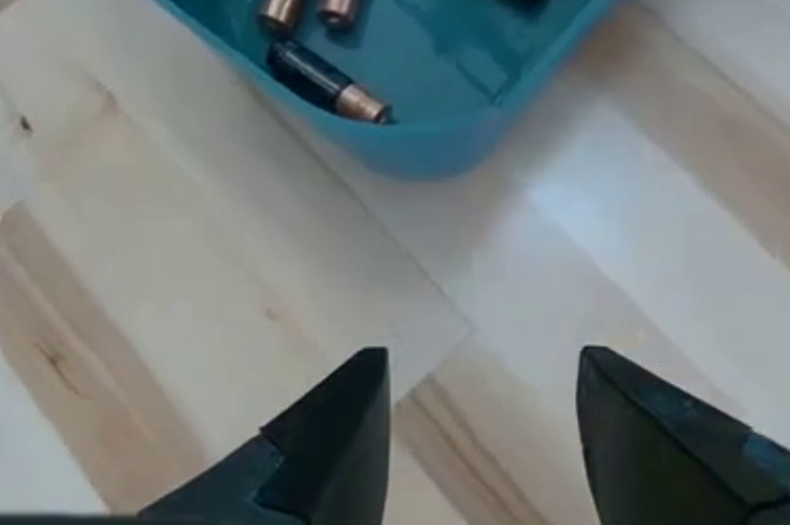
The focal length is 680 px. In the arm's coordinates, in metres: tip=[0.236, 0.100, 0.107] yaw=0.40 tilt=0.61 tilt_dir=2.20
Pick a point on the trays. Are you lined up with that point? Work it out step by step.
Trays: at (438, 70)
Spot straight below the gripper: (502, 405)
Gap right in the picture ~ -0.019 m
Gap up in the picture ~ 0.117 m
Picture right, in the arm's axes = (cos(yaw), sin(yaw)) = (cos(0.40), sin(0.40)) = (0.921, 0.389)
Picture up, in the arm's axes = (-sin(yaw), cos(yaw)) = (-0.389, 0.921)
Move = gap right * picture right + gap up * picture up = -0.019 * (0.921, 0.389) + 0.117 * (-0.389, 0.921) = (-0.063, 0.100) m
New position = tip + move = (0.236, 0.100) + (-0.063, 0.100) = (0.173, 0.200) m
Length of the move = sqrt((-0.063)**2 + 0.100**2) = 0.118 m
Lined up (within 0.02 m)? 0.118 >= 0.02, so no
